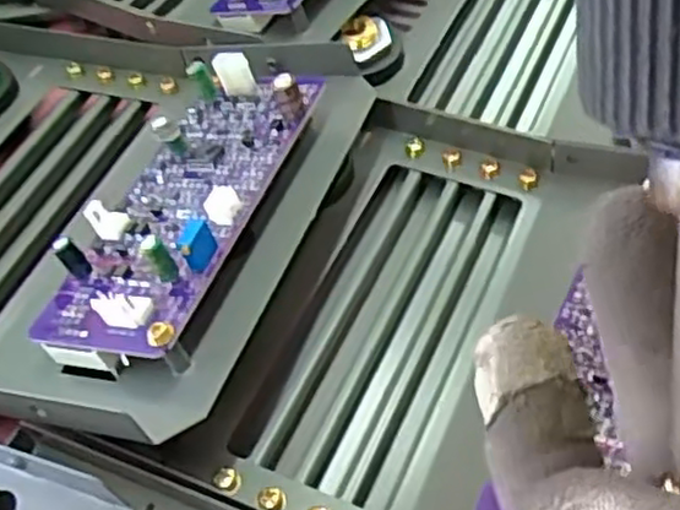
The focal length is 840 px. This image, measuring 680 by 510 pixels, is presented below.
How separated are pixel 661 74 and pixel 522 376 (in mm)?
75

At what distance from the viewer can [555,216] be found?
0.285 m

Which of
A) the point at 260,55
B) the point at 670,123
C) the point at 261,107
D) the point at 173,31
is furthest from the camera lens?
the point at 173,31

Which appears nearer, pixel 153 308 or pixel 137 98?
pixel 153 308

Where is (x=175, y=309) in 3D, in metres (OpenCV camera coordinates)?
(-0.043, 0.014, 0.222)

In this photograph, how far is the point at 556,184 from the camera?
289mm

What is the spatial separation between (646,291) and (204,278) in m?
0.126

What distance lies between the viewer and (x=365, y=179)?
0.977 ft

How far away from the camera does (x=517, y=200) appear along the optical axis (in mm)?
286

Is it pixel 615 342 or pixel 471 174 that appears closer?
pixel 615 342

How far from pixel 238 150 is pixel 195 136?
19 millimetres

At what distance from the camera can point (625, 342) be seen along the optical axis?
0.140 metres

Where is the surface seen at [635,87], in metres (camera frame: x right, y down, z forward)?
(0.033, -0.019, 0.093)

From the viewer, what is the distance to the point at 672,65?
0.089 m

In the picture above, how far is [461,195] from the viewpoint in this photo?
0.293m

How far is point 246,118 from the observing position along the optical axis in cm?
27.5

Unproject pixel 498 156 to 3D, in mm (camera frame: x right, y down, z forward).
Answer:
(56, -35, 297)

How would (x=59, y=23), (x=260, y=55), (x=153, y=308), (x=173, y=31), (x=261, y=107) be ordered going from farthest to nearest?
(x=59, y=23) > (x=173, y=31) > (x=260, y=55) > (x=261, y=107) > (x=153, y=308)

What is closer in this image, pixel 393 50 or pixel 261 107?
pixel 261 107

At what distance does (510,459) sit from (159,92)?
0.226 metres

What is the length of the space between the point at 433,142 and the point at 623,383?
0.173 m

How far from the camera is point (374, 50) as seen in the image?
32.7cm
